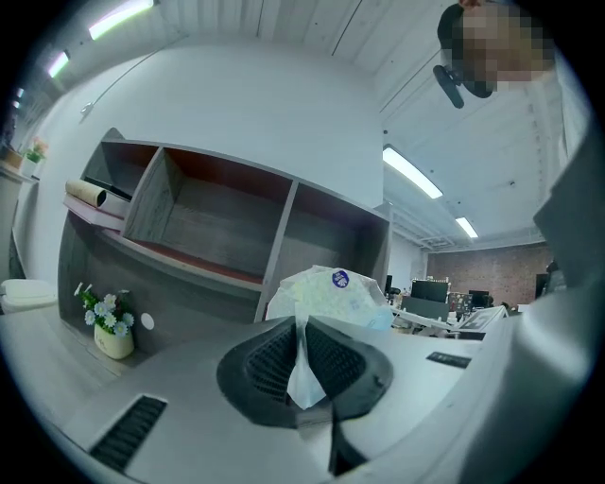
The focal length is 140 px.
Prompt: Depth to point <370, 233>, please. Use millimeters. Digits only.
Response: 391

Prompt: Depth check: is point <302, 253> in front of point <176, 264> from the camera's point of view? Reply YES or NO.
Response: NO

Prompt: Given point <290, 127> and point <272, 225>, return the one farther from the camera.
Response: point <290, 127>

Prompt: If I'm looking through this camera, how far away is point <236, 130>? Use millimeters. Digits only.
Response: 390

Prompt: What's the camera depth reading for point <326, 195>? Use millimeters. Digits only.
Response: 294

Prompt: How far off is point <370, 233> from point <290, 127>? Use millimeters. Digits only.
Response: 477

